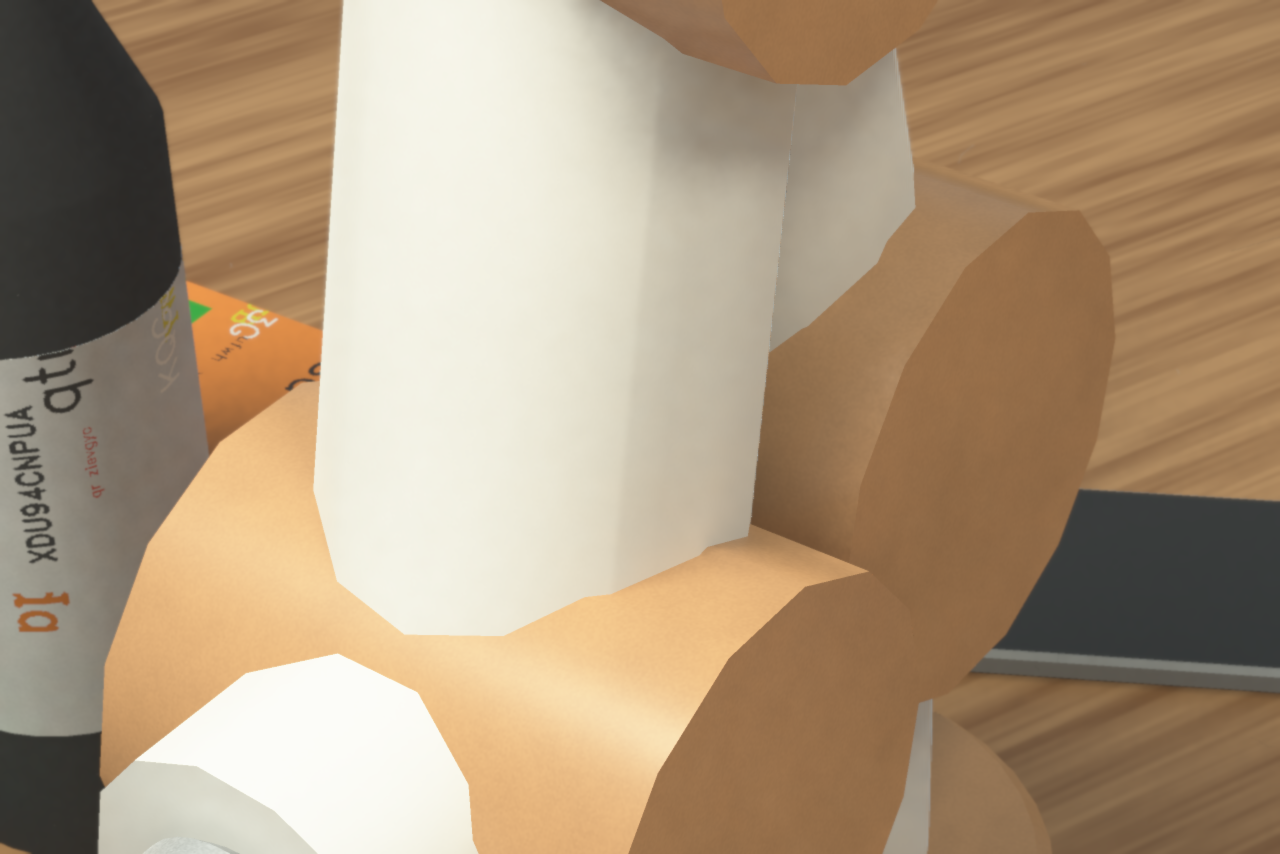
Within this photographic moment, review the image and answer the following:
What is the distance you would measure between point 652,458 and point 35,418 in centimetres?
22.0

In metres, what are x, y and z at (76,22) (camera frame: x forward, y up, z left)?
(0.710, 0.088, 0.123)

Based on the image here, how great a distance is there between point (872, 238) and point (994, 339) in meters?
0.037

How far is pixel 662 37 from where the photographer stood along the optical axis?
53.6 cm

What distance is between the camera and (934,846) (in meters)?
0.755

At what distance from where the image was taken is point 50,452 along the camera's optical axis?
29.16 inches

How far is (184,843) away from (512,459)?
8.8cm

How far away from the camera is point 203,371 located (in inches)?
34.08

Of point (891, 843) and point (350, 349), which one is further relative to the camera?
point (891, 843)

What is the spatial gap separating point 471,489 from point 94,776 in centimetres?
26.8

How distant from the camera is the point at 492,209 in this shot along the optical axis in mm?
546

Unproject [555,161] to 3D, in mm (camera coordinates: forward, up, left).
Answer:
(541, 44, 14)

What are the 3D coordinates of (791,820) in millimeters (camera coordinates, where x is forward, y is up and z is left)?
(596, -72, -28)

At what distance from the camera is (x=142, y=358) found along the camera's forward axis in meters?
0.743

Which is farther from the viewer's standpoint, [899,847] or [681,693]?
[899,847]

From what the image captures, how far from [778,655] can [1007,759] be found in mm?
276

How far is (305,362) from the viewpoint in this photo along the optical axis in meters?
0.868

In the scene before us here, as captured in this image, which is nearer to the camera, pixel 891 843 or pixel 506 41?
pixel 506 41

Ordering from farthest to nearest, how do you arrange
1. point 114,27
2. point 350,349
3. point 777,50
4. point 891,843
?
point 114,27, point 891,843, point 350,349, point 777,50

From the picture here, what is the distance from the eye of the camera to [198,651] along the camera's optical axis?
0.592 meters

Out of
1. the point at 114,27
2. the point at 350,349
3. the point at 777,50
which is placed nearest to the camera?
the point at 777,50

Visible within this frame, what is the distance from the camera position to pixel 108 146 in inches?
28.13

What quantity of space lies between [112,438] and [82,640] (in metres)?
0.056
